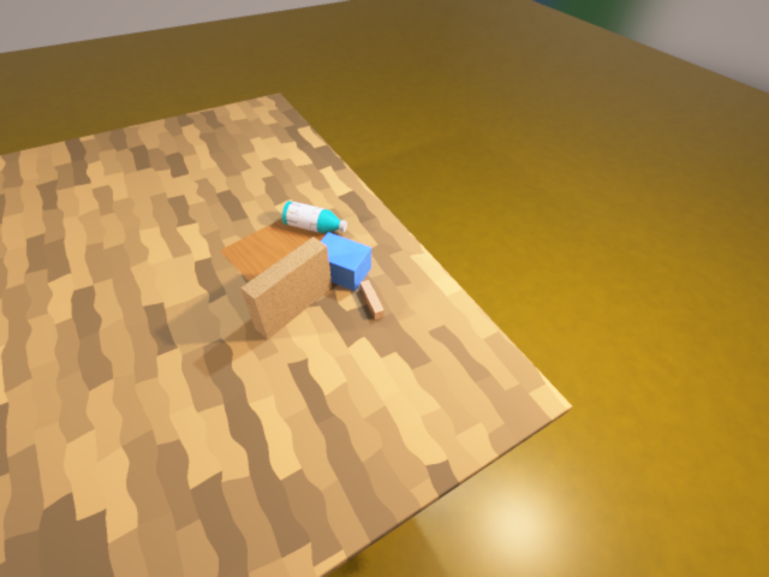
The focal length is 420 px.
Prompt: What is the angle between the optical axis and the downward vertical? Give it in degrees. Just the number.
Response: 41

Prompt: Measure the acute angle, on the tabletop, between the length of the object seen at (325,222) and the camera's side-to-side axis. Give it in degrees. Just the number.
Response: 18

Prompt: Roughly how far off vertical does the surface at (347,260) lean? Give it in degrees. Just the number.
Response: 89

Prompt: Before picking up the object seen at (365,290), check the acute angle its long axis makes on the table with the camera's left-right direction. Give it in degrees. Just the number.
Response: 68

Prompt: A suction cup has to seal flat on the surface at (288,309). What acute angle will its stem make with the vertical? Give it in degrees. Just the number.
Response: 90

